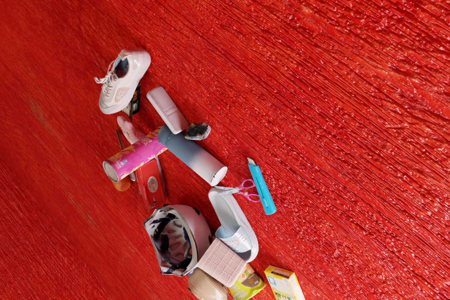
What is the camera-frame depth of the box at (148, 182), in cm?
129.4
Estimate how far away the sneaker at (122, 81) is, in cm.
103.9
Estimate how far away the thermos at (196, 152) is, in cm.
103.8
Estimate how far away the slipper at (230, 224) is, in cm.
107.1
